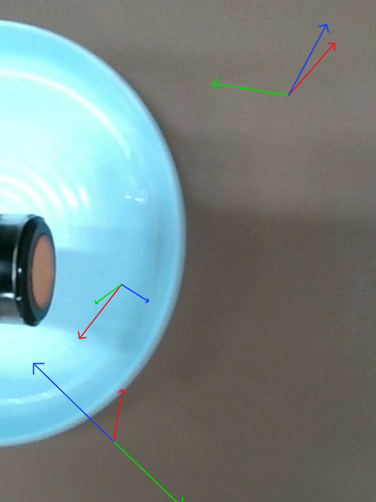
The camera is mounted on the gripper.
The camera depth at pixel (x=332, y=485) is 21.2 cm.
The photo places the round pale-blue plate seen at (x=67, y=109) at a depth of 21.3 cm.
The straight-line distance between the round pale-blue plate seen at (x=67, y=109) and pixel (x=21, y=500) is 18.4 cm.
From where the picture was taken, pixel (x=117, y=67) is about 22.2 cm away.
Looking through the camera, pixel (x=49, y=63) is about 21.1 cm away.
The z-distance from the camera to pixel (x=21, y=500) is 22.1 cm.
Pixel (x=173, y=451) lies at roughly 21.7 cm from the camera.
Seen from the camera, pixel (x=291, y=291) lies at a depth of 21.5 cm.
